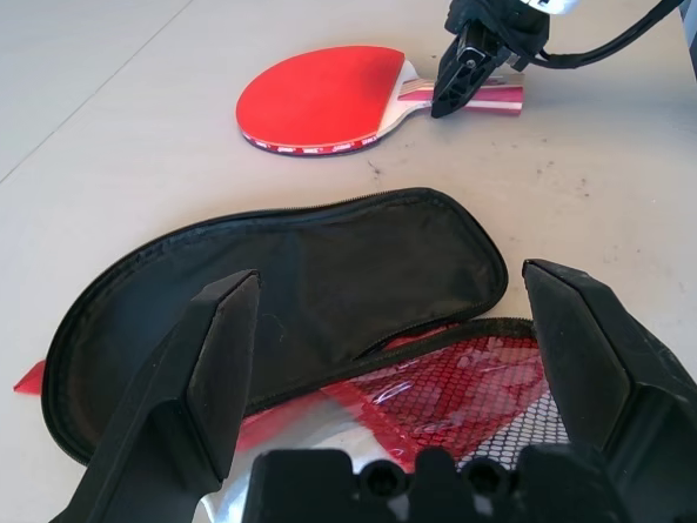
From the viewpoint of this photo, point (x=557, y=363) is 10.0 centimetres away.
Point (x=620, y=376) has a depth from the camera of 7.6 centimetres.
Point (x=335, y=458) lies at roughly 6.5 centimetres from the camera.
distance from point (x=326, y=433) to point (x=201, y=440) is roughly 14.8 centimetres
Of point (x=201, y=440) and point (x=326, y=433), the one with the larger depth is point (x=326, y=433).
